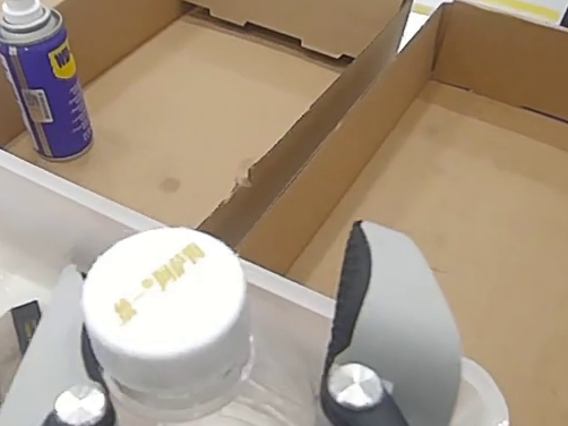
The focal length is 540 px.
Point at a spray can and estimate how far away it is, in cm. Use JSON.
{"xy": [33, 42], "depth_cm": 31.7}
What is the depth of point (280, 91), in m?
0.433
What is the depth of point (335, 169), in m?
0.326
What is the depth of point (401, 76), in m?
0.372
